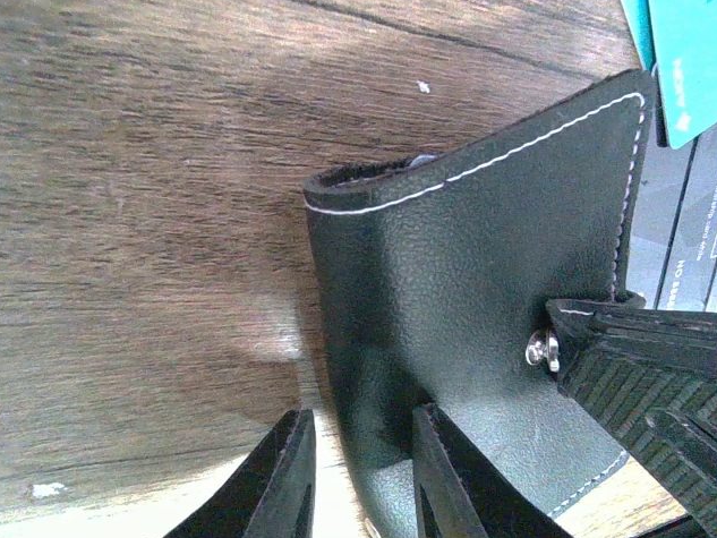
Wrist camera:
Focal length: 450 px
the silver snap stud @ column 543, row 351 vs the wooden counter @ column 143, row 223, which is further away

the silver snap stud

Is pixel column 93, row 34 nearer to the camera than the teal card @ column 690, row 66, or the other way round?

pixel column 93, row 34

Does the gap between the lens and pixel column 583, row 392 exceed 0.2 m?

no

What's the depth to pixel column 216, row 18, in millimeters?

67 mm

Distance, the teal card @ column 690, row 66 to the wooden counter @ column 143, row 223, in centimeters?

12.7 cm

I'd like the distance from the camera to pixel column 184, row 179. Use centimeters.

7.3 cm

